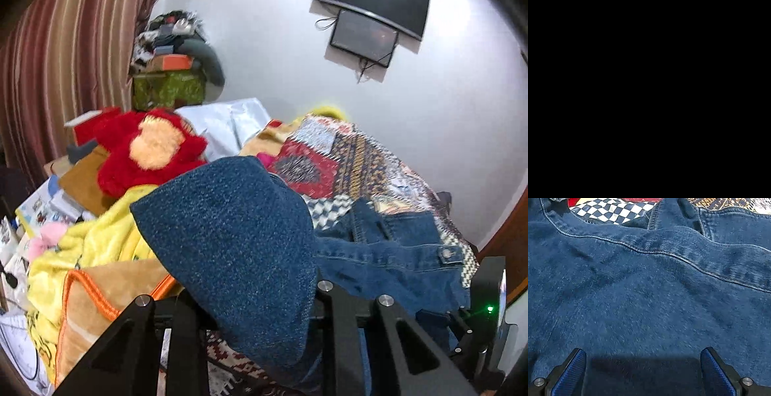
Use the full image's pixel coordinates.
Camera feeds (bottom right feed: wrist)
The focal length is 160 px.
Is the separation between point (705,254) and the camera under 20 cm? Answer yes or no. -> yes
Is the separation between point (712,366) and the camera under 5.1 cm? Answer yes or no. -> no
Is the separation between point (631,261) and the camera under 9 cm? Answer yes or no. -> no
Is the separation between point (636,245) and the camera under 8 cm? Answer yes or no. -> no
